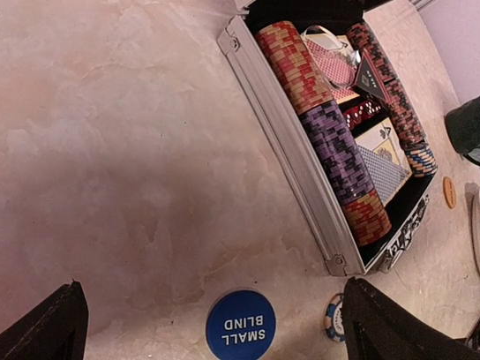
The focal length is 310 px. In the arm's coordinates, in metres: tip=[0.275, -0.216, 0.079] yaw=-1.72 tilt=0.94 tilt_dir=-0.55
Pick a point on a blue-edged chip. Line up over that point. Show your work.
Blue-edged chip: pixel (333, 319)
Going straight down, the gripper lands at: (150, 289)
Offset right in the picture ≈ 0.139 m
Offset up in the picture ≈ -0.036 m
Picture right, in the arm's axes = (cos(yaw), sin(yaw)) = (cos(-1.72), sin(-1.72)) = (-0.149, -0.989)
Picture up, in the arm's axes = (-sin(yaw), cos(yaw)) = (0.989, -0.149)
Move = offset right × picture right + offset up × picture up = 0.139 × (-0.149, -0.989) + (-0.036) × (0.989, -0.149) = (-0.056, -0.132) m
Goal = tip + move = (0.275, -0.216) + (-0.056, -0.132) = (0.219, -0.348) m
Length of the move = √((-0.056)² + (-0.132)²) = 0.143 m
Lined up before the move (within 0.02 m)? 0.143 ≥ 0.02, so no
